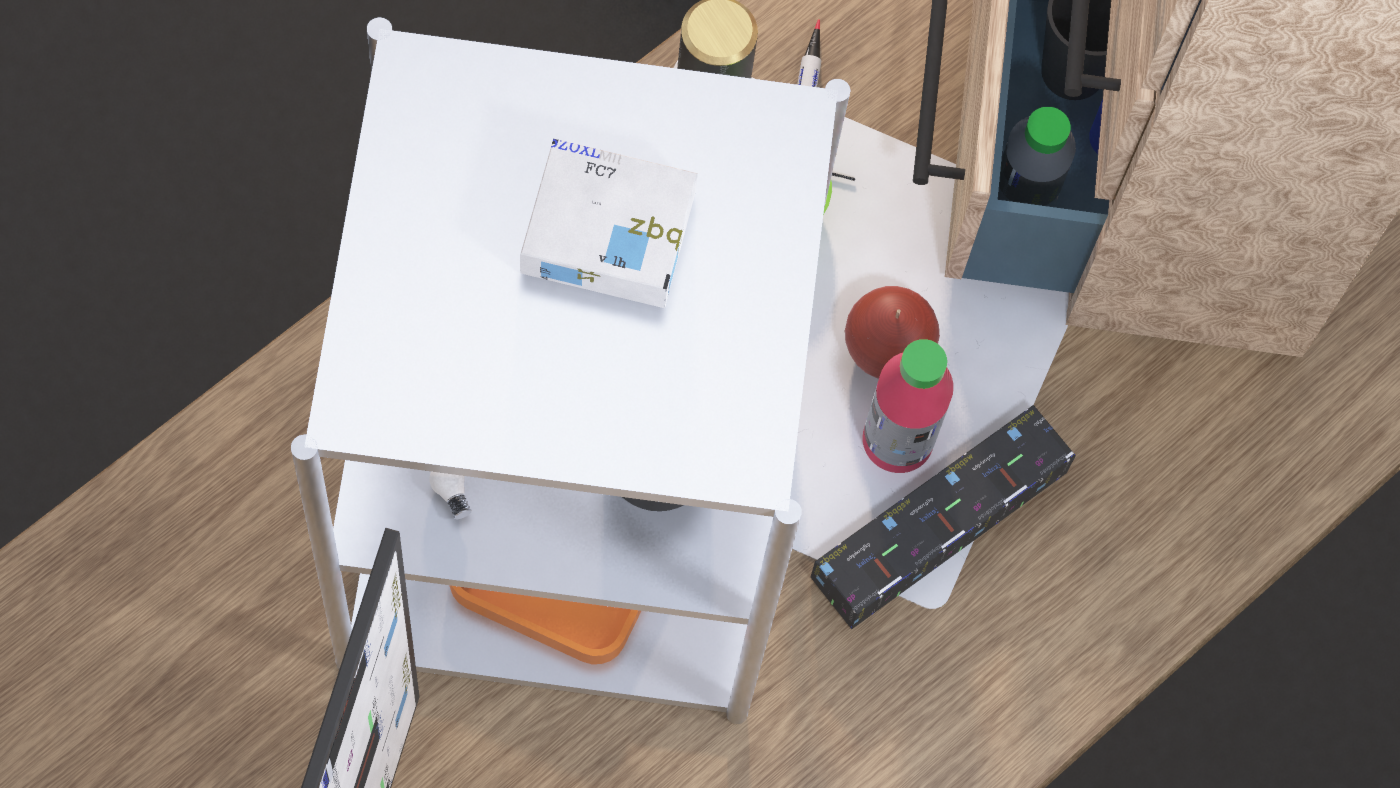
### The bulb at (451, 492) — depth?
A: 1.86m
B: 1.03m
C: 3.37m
A

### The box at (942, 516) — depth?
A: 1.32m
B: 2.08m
B

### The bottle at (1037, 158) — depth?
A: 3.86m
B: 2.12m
B

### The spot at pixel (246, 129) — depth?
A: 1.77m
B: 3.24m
B

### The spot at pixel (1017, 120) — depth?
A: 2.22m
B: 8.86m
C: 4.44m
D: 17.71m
A

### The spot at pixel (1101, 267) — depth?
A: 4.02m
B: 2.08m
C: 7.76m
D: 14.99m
B

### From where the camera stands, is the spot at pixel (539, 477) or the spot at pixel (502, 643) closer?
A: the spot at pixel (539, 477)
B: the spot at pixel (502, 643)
A

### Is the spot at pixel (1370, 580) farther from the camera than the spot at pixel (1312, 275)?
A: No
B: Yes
B

